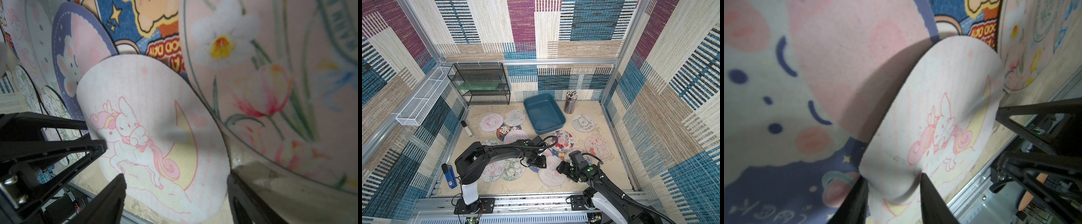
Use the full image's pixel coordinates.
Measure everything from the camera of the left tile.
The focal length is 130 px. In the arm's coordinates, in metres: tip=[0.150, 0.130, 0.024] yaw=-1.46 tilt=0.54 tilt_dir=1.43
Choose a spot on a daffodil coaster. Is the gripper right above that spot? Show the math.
Daffodil coaster: at (271, 81)
Going straight down, the gripper lands at: (189, 164)
Error right in the picture ≈ 0.044 m
Error up in the picture ≈ 0.072 m
Picture right, in the arm's axes = (cos(yaw), sin(yaw)) = (cos(-1.46), sin(-1.46)) = (0.111, -0.994)
Picture up, in the arm's axes = (-sin(yaw), cos(yaw)) = (0.994, 0.111)
Move = error right × picture right + error up × picture up = 0.044 × (0.111, -0.994) + 0.072 × (0.994, 0.111) = (0.076, -0.036) m
Goal = tip + move = (0.150, 0.130) + (0.076, -0.036) = (0.226, 0.094) m
Distance to move = √(0.076² + (-0.036)²) = 0.084 m
Lined up (within 0.02 m)? 0.084 ≥ 0.02, so no
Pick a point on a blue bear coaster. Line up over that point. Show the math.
Blue bear coaster: at (123, 25)
Going straight down, the gripper lands at: (189, 164)
Error right in the picture ≈ -0.065 m
Error up in the picture ≈ 0.108 m
Picture right, in the arm's axes = (cos(yaw), sin(yaw)) = (cos(-1.46), sin(-1.46)) = (0.111, -0.994)
Picture up, in the arm's axes = (-sin(yaw), cos(yaw)) = (0.994, 0.111)
Move = error right × picture right + error up × picture up = -0.065 × (0.111, -0.994) + 0.108 × (0.994, 0.111) = (0.100, 0.077) m
Goal = tip + move = (0.150, 0.130) + (0.100, 0.077) = (0.250, 0.207) m
Distance to move = √(0.100² + 0.077²) = 0.126 m
Already lined up (within 0.02 m)? 0.126 ≥ 0.02, so no
